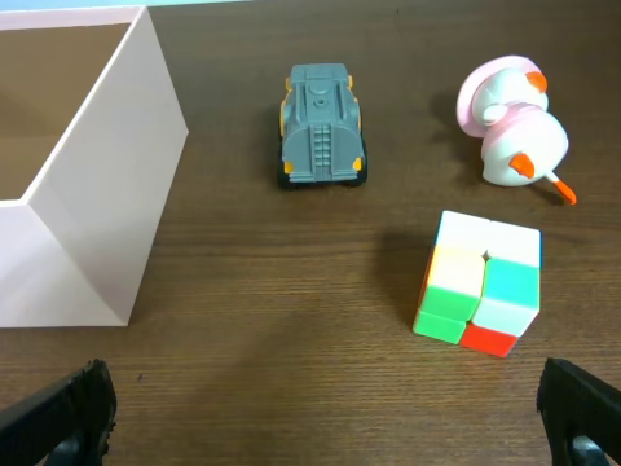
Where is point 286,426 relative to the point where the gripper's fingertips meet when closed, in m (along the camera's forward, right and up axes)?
(0.109, -0.013, -0.060)

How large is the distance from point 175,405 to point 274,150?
0.204 meters

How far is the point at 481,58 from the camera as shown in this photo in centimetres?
42.2

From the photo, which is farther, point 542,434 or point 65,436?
point 542,434

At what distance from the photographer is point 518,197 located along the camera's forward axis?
29.5 centimetres

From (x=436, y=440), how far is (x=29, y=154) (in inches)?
14.58

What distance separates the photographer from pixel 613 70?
39.9 cm

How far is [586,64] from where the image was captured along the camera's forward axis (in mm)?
408

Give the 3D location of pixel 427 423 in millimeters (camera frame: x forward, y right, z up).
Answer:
(202, 57, -92)

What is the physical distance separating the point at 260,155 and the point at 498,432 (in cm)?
24.7

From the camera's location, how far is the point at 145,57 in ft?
0.901

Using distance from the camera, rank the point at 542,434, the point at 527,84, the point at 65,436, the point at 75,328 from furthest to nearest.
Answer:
the point at 527,84
the point at 75,328
the point at 542,434
the point at 65,436

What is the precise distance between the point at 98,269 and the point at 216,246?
0.261 ft

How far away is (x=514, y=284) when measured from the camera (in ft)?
0.628

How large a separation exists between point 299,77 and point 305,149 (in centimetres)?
5.8

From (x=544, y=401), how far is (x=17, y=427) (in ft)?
0.335

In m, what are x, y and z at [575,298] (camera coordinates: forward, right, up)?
(0.241, 0.155, -0.038)

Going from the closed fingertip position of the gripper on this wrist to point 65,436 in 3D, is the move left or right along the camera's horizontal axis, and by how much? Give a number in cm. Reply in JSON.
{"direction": "left", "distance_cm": 4.7}

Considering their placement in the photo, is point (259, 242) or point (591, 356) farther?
point (259, 242)

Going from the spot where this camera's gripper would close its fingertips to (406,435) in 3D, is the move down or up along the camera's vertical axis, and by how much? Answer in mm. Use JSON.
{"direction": "down", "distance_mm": 62}

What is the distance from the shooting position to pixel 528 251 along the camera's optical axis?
0.665 ft

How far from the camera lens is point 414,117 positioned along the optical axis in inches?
14.29

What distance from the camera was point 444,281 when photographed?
19.4cm

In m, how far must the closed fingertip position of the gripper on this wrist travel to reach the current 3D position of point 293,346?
0.139

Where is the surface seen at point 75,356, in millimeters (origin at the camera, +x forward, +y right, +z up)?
(233, -130, -69)

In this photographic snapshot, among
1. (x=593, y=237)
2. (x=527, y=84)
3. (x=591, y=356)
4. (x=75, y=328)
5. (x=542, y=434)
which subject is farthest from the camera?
(x=527, y=84)

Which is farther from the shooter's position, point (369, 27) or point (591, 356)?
point (369, 27)
